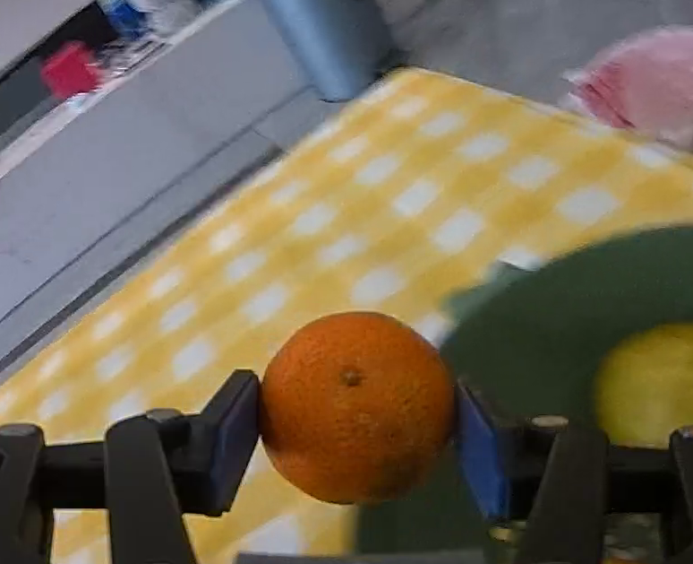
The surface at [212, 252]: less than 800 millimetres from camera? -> Yes
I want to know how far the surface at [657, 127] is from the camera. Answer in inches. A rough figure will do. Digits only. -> 30
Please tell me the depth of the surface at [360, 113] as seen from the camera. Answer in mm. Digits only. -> 578
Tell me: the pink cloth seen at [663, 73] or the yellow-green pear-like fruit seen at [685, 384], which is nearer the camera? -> yellow-green pear-like fruit
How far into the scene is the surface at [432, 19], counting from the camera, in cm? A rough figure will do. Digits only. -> 170
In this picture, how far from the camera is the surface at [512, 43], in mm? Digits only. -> 1427
